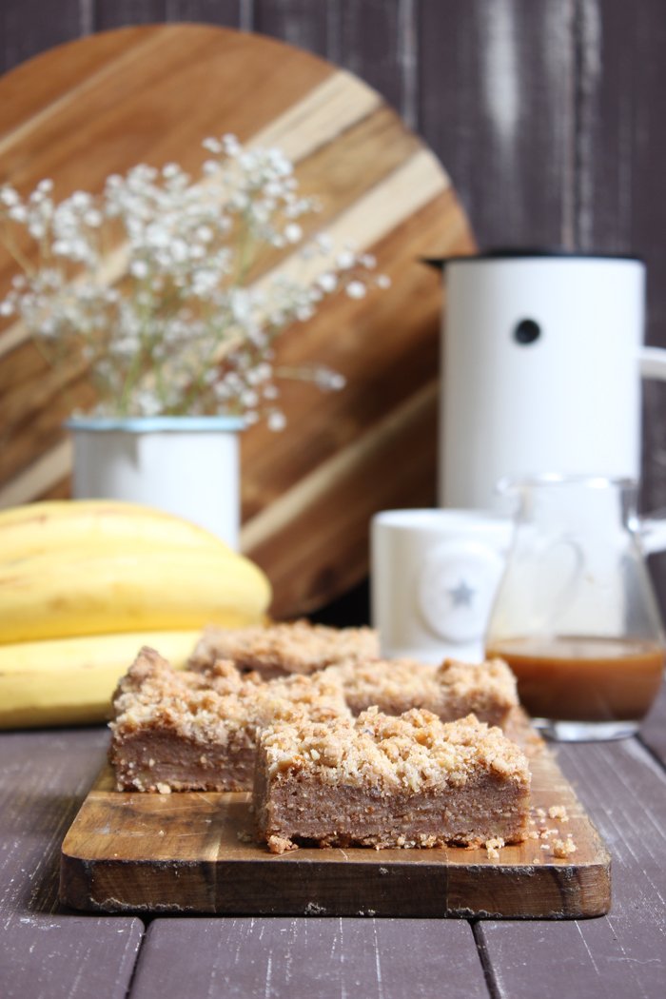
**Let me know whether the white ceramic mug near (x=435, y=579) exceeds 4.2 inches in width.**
No.

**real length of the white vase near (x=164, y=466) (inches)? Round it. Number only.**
3

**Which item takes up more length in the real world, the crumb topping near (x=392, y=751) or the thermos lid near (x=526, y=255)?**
thermos lid

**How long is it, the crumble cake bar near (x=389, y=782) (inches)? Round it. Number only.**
3

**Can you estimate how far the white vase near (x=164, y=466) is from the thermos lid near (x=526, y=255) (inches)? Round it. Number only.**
8

